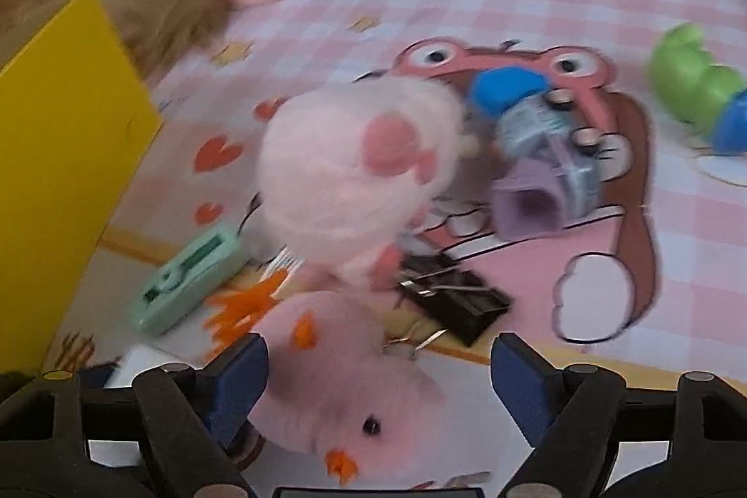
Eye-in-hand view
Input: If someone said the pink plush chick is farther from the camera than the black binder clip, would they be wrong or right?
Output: Wrong
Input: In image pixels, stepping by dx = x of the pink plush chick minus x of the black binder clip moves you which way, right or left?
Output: Left
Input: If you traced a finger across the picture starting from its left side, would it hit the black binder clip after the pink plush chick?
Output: Yes
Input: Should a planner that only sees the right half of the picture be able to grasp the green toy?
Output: Yes
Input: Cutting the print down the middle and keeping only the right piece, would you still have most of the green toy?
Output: Yes
